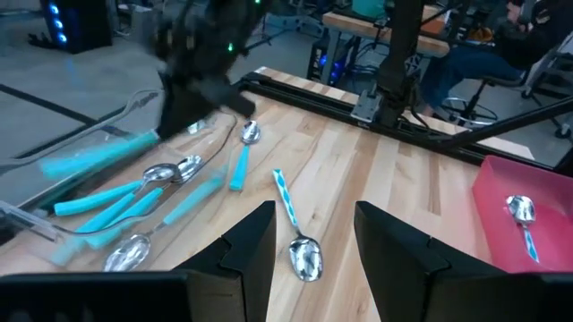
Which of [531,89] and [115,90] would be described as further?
[531,89]

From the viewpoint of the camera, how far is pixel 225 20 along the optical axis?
0.300 metres

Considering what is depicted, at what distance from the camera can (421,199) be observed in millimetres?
507

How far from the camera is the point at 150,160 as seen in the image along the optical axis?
1.555ft

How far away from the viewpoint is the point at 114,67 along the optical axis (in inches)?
104.70

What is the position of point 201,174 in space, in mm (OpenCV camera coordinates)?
(-138, 17, 456)

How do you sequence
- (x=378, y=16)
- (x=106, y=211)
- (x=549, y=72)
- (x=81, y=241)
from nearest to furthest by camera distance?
(x=81, y=241) → (x=106, y=211) → (x=378, y=16) → (x=549, y=72)

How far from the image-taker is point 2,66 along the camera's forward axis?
2358 mm

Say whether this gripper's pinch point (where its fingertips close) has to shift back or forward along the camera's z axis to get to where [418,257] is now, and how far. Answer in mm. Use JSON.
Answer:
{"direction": "back", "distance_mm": 45}

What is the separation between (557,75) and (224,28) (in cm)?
522.0

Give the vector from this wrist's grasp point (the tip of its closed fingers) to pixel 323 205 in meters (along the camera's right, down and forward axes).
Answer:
(0.044, 0.046, 0.347)

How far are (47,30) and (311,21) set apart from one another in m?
3.446

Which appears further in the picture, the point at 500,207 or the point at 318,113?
the point at 318,113

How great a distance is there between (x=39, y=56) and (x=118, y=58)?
2.067 feet

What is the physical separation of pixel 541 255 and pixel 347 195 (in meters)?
0.306

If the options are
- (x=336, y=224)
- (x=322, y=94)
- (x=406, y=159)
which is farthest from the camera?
(x=322, y=94)

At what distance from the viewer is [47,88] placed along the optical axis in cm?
218.7

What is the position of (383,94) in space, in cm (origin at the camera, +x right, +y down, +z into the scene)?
(20.9, -15.5, 64.3)

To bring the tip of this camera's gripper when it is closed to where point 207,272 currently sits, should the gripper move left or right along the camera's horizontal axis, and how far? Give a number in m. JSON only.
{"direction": "left", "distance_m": 0.027}

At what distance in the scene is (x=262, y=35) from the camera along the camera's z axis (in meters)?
4.111

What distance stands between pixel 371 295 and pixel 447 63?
207.1 cm

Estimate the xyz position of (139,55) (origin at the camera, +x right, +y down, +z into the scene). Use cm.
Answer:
(-154.5, -111.2, 295.8)

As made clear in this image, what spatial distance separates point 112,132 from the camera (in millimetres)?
1867

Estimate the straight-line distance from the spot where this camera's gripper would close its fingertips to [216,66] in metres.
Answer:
0.253

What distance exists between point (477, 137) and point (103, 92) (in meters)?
2.562

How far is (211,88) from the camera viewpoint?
27.7 cm

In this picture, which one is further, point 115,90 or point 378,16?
point 115,90
